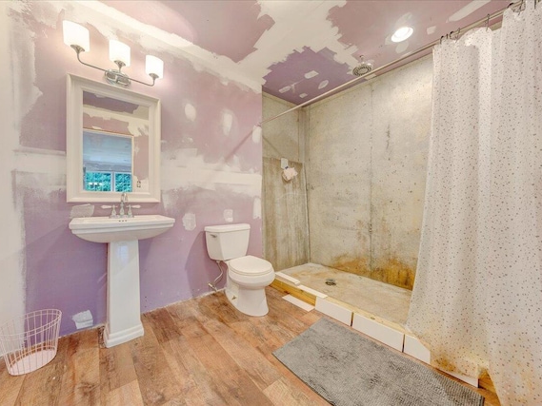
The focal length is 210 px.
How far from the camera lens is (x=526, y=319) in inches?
38.7

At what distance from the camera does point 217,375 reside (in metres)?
1.19

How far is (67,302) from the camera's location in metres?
1.43

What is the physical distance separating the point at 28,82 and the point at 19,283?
127 cm

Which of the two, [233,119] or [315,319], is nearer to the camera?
[315,319]

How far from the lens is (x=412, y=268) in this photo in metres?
2.30

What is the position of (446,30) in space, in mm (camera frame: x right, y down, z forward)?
(1416, -1400, 1812)

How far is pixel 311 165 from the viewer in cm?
318

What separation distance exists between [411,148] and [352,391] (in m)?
2.20

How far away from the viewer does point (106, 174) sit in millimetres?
1550

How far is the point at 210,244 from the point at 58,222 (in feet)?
3.60

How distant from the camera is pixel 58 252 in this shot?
139cm

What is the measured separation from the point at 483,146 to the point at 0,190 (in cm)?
276

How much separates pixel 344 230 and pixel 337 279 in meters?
0.62

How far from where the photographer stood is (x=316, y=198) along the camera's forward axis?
10.2 feet

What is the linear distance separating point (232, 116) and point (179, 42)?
2.46ft

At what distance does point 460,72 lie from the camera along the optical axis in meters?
1.29

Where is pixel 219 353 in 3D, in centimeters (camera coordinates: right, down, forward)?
(-33, 96, 135)

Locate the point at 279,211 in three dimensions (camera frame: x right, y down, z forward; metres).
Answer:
(0.11, 0.12, 2.89)

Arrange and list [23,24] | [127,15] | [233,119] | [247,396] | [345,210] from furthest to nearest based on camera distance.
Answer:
[345,210] → [233,119] → [127,15] → [23,24] → [247,396]

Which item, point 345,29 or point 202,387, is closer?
point 202,387

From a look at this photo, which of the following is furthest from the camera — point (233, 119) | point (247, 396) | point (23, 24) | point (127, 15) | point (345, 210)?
point (345, 210)

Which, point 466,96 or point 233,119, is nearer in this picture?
point 466,96
